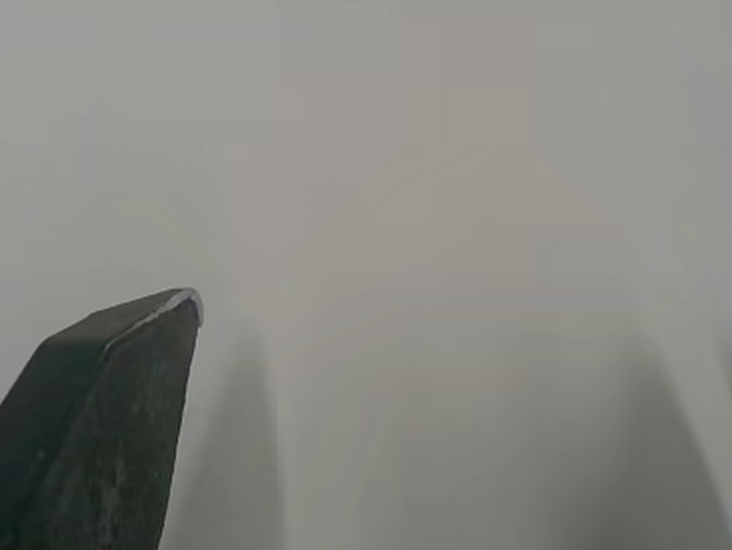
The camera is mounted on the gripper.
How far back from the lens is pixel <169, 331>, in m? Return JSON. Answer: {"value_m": 0.090}
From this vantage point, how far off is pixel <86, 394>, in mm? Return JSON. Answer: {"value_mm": 69}
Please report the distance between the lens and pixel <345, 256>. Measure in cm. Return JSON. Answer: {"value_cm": 12.9}
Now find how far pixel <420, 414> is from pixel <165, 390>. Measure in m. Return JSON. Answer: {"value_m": 0.041}
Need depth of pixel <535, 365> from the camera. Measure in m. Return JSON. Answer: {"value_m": 0.119}
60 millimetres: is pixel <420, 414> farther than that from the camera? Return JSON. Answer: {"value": true}
